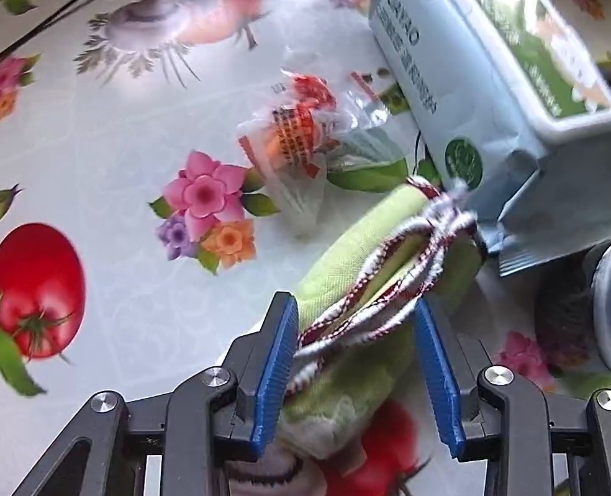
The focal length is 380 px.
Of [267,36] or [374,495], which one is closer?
[374,495]

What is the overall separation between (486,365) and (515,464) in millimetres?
32

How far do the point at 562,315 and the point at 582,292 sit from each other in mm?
18

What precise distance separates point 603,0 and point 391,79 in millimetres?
311

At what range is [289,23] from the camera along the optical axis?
19.3 cm

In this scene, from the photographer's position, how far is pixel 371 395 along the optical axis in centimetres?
13.4

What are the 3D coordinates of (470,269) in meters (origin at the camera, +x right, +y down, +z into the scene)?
(0.065, 0.009, 0.141)

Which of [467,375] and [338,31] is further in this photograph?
[338,31]

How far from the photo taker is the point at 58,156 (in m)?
0.168

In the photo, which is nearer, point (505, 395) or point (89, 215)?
point (505, 395)

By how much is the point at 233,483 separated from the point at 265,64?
208 mm

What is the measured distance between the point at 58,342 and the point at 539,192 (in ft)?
0.746

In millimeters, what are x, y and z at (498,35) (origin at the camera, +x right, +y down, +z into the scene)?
(79, -88, 127)

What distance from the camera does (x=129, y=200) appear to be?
6.59 inches

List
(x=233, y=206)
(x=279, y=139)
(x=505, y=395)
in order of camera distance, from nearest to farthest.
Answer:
(x=505, y=395)
(x=279, y=139)
(x=233, y=206)

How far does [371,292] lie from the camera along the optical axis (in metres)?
0.125

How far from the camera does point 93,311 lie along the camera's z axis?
0.157 meters

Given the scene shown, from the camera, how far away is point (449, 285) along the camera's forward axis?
0.449 ft

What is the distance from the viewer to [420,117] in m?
0.172

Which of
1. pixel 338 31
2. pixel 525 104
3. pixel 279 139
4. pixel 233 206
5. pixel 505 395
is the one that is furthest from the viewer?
pixel 338 31

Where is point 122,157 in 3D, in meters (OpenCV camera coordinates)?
(-0.093, -0.042, 0.171)

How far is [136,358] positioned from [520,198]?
0.581 ft

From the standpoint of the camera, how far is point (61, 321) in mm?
154
